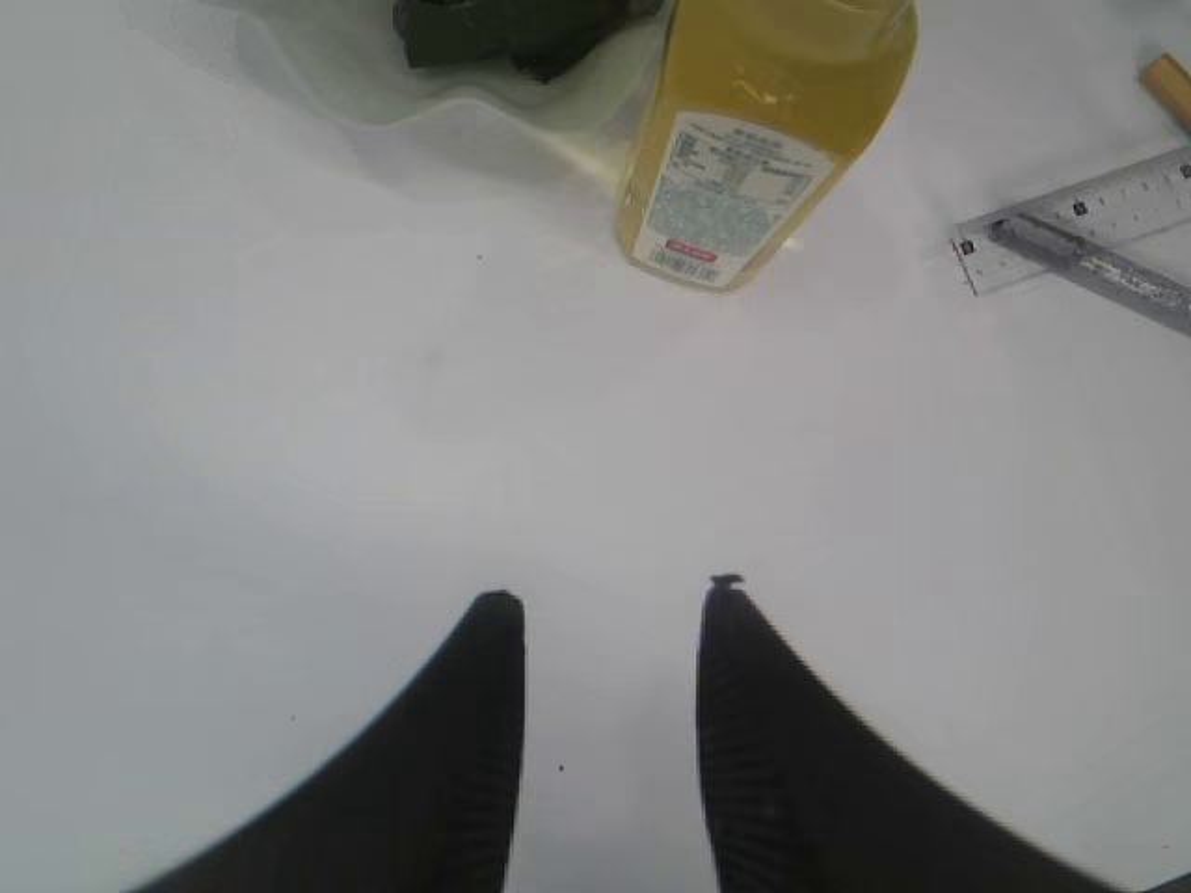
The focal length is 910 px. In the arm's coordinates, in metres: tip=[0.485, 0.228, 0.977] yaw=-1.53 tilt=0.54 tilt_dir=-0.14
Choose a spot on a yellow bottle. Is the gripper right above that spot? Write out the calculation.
Yellow bottle: pixel (778, 88)
Going straight down, the gripper lands at: (542, 598)
Error right in the image ≈ 0.048 m
Error up in the image ≈ 0.124 m
Image right, in the arm's axes = (cos(yaw), sin(yaw)) = (cos(-1.53), sin(-1.53)) = (0.041, -0.999)
Image up, in the arm's axes = (-sin(yaw), cos(yaw)) = (0.999, 0.041)
Move = error right × image right + error up × image up = 0.048 × (0.041, -0.999) + 0.124 × (0.999, 0.041) = (0.126, -0.043) m
Target = tip + move = (0.485, 0.228) + (0.126, -0.043) = (0.611, 0.185) m
Length of the move = √(0.126² + (-0.043)²) = 0.133 m
Lined up (within 0.02 m)? 0.133 ≥ 0.02, so no
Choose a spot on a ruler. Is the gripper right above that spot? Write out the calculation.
Ruler: pixel (1136, 203)
Going straight down, the gripper lands at: (542, 598)
Error right in the image ≈ 0.238 m
Error up in the image ≈ 0.157 m
Image right, in the arm's axes = (cos(yaw), sin(yaw)) = (cos(-1.53), sin(-1.53)) = (0.041, -0.999)
Image up, in the arm's axes = (-sin(yaw), cos(yaw)) = (0.999, 0.041)
Move = error right × image right + error up × image up = 0.238 × (0.041, -0.999) + 0.157 × (0.999, 0.041) = (0.167, -0.231) m
Target = tip + move = (0.485, 0.228) + (0.167, -0.231) = (0.652, -0.003) m
Length of the move = √(0.167² + (-0.231)²) = 0.285 m
Lined up (within 0.02 m)? 0.285 ≥ 0.02, so no
